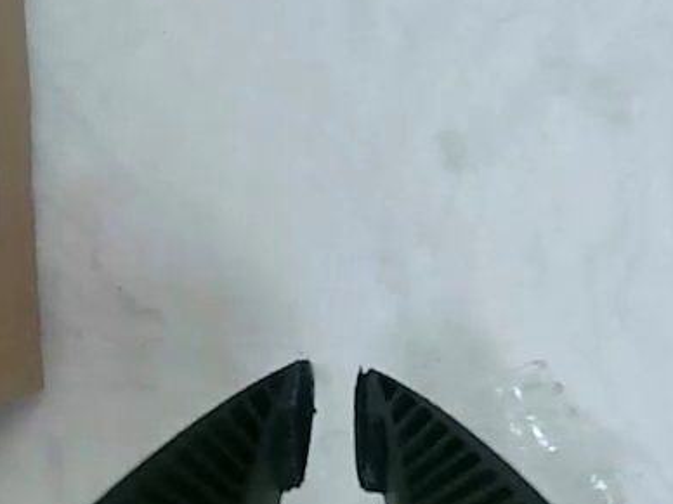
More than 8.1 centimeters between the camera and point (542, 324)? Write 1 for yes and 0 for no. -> 1
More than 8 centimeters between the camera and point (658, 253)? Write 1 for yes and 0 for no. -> 1
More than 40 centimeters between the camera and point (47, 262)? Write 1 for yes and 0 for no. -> 0
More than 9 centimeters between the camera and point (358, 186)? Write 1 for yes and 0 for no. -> 1
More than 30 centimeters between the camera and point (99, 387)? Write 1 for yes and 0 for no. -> 0
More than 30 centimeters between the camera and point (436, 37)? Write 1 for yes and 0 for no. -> 0
